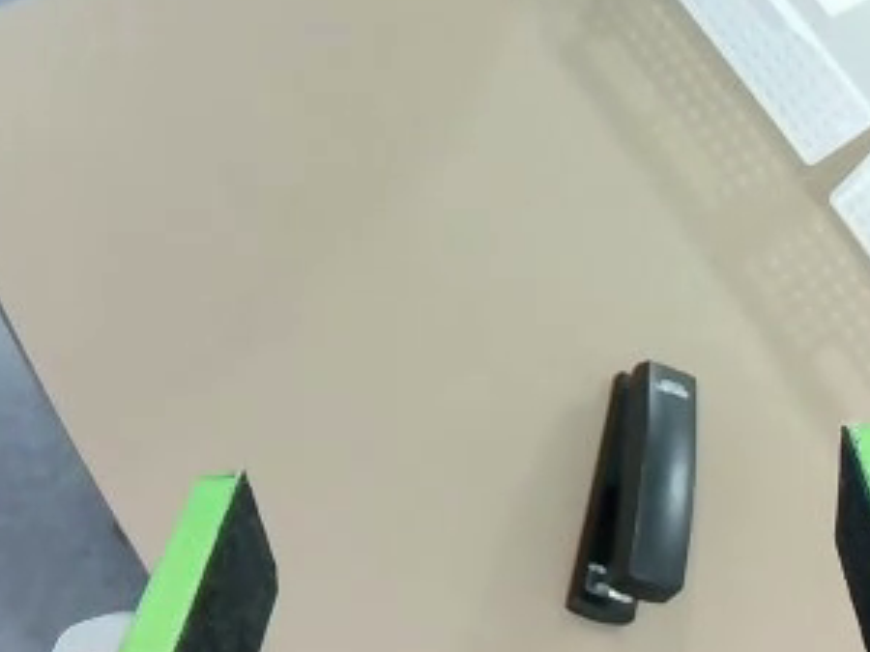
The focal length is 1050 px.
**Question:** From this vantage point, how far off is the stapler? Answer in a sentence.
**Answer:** From the look of it, the stapler is 17.1 inches from the camera.

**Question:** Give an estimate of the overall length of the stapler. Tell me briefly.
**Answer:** Lengthwise, the stapler comes in at around 4.8 inches.

